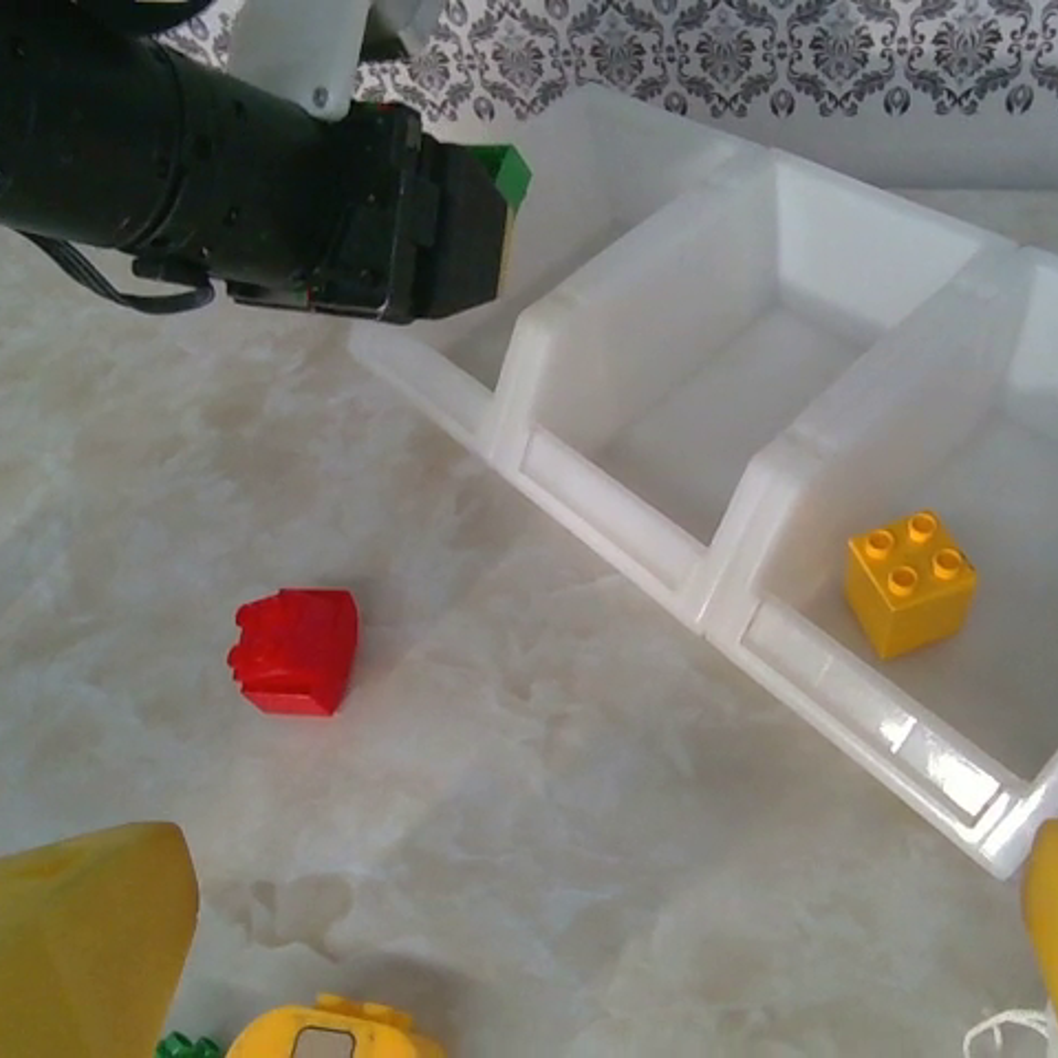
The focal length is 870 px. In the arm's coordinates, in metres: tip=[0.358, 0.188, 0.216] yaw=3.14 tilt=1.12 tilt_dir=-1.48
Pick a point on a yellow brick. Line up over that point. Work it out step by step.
Yellow brick: at (911, 583)
Spot straight below the gripper: below the picture
Error right in the picture ≈ 0.073 m
Error up in the picture ≈ 0.136 m
Picture right, in the arm's axes = (cos(yaw), sin(yaw)) = (cos(3.14), sin(3.14)) = (-1.000, 0.002)
Picture up, in the arm's axes = (-sin(yaw), cos(yaw)) = (-0.002, -1.000)
Move = error right × picture right + error up × picture up = 0.073 × (-1.000, 0.002) + 0.136 × (-0.002, -1.000) = (-0.073, -0.136) m
Target = tip + move = (0.358, 0.188) + (-0.073, -0.136) = (0.285, 0.052) m
Length of the move = √((-0.073)² + (-0.136)²) = 0.154 m
Lined up to begin with (within 0.02 m)? 0.154 ≥ 0.02, so no
